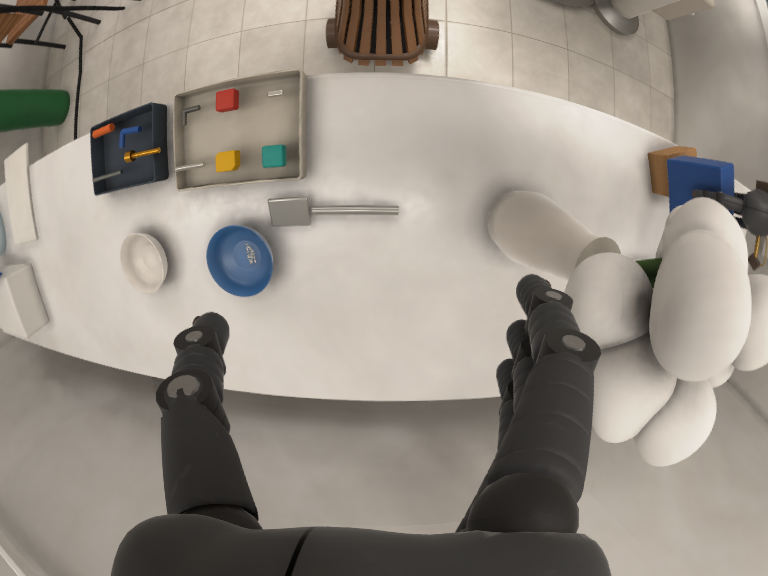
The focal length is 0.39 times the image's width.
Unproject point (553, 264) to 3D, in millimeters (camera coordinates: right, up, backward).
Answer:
(202, 28, -322)

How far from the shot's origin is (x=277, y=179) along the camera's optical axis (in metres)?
0.430

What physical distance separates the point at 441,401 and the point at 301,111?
2.985ft

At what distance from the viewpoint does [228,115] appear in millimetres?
408

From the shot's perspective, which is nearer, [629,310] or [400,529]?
[629,310]

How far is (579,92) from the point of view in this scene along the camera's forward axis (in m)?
1.078

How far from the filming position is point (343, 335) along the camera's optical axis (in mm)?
583

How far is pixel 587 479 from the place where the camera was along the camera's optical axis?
600 millimetres

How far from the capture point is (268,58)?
103.7 centimetres

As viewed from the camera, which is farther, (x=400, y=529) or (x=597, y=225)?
(x=400, y=529)

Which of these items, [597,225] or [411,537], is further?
[597,225]

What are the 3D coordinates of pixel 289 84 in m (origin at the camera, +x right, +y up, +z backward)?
(-0.151, 0.326, -0.393)

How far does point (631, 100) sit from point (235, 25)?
6.921 ft

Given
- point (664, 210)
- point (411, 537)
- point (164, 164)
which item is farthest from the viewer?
point (664, 210)

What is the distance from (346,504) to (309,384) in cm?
32.2

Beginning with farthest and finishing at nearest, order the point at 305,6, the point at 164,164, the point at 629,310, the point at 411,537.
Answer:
the point at 305,6
the point at 164,164
the point at 629,310
the point at 411,537

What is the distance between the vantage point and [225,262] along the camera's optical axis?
1.657ft

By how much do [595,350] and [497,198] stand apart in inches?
18.29

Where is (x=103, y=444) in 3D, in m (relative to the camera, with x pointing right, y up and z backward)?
(-0.919, -0.513, -0.590)

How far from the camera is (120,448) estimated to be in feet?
1.981

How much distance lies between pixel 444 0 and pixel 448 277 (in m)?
1.366

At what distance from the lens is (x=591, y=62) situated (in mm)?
997

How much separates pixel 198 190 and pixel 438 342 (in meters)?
0.547
